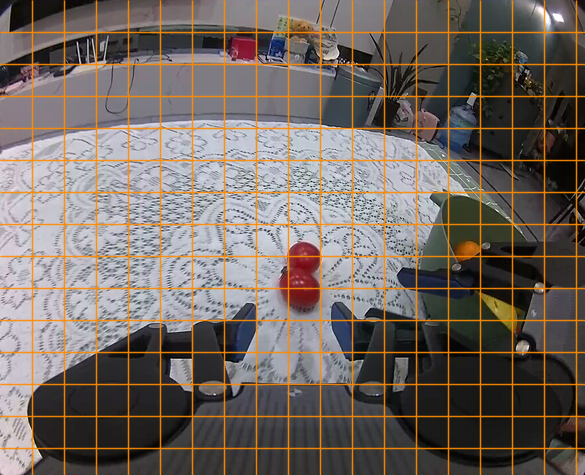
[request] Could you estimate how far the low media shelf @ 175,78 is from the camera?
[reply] 1.08 m
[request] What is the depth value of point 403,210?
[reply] 0.36 m
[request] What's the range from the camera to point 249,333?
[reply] 0.12 m
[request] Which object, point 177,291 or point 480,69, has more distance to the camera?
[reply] point 480,69
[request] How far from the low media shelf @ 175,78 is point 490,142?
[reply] 2.85 m
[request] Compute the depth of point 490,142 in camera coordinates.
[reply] 2.15 m
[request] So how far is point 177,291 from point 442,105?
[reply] 2.67 m
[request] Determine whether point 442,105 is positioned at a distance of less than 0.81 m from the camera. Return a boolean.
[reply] false
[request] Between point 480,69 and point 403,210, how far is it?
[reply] 2.56 m
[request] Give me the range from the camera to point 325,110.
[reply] 1.51 m
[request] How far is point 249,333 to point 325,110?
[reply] 1.65 m
